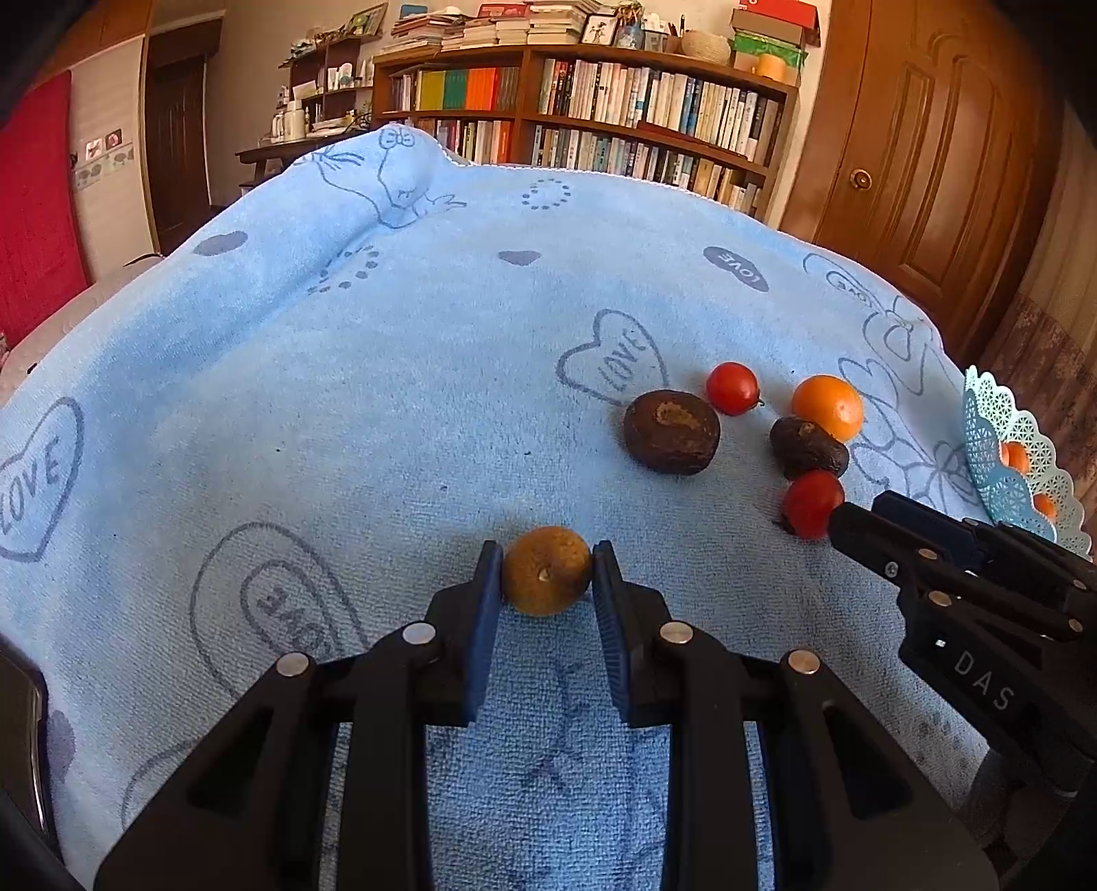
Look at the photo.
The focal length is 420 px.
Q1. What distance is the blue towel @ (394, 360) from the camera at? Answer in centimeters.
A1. Approximately 18.9cm.

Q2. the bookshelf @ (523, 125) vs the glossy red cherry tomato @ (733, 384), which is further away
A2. The bookshelf.

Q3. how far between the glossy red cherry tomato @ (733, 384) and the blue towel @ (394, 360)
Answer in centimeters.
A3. Approximately 16.3cm.

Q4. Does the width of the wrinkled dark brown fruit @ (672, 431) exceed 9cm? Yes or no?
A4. No.

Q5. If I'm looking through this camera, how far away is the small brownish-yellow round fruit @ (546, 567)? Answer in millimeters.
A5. Approximately 108mm.

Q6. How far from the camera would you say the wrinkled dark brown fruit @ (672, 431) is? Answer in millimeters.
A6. Approximately 156mm.

